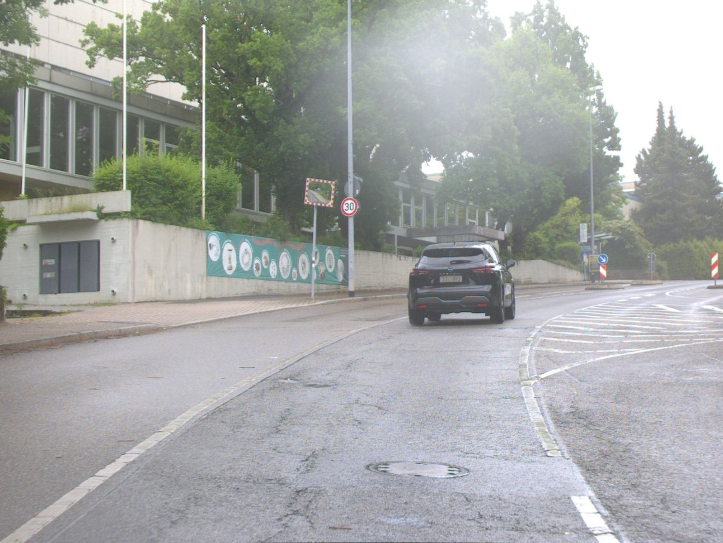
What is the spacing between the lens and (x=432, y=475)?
10.5 metres

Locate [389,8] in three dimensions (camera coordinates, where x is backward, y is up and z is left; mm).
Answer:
(-56032, 9459, -1022)

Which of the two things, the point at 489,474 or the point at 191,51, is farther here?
the point at 191,51

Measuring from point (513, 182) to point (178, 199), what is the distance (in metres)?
33.9

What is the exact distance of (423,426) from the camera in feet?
44.1

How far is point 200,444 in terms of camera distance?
485 inches

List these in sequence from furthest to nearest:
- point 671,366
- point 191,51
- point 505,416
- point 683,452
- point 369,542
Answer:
point 191,51 > point 671,366 > point 505,416 > point 683,452 > point 369,542

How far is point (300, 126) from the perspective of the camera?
53827mm

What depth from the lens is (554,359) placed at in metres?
20.8

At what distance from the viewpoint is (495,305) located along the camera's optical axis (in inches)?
1134

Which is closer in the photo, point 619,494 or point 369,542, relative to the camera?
point 369,542

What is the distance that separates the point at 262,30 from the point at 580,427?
4151cm

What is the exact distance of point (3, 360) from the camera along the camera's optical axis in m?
21.2

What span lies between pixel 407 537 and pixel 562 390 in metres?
8.64

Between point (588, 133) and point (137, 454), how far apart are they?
6897cm

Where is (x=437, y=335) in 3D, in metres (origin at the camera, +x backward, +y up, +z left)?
(-27.05, -1.11, -1.33)

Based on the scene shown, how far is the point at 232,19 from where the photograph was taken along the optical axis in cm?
5401

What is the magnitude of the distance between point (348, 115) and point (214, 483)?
45082 millimetres

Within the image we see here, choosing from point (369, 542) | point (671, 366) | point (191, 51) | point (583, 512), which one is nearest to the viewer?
point (369, 542)

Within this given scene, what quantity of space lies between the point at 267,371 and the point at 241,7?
120 ft

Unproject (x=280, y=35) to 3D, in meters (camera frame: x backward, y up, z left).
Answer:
(-55.33, 8.35, 2.90)

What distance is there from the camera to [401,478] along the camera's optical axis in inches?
418

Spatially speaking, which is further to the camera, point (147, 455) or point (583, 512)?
point (147, 455)
